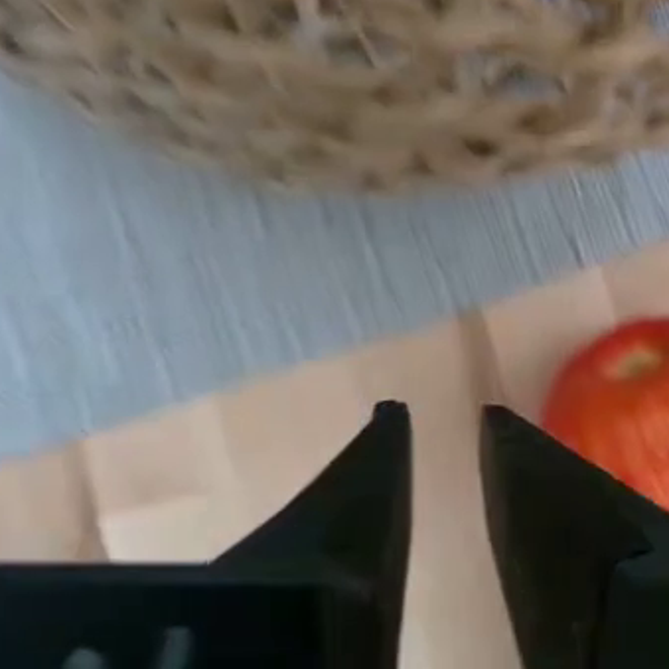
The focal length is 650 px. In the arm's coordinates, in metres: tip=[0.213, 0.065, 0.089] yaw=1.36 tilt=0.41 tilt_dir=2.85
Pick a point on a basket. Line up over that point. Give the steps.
Basket: at (371, 74)
Where the gripper would land: (412, 385)
Offset right in the image ≈ -0.014 m
Offset up in the image ≈ 0.056 m
Image right, in the arm's axes = (cos(yaw), sin(yaw)) = (cos(1.36), sin(1.36)) = (0.209, 0.978)
Image up, in the arm's axes = (-sin(yaw), cos(yaw)) = (-0.978, 0.209)
Move = offset right × image right + offset up × image up = -0.014 × (0.209, 0.978) + 0.056 × (-0.978, 0.209) = (-0.058, -0.002) m
Goal = tip + move = (0.213, 0.065) + (-0.058, -0.002) = (0.155, 0.063) m
Length of the move = √((-0.058)² + (-0.002)²) = 0.058 m
Lined up before moving (within 0.02 m)? 0.058 ≥ 0.02, so no
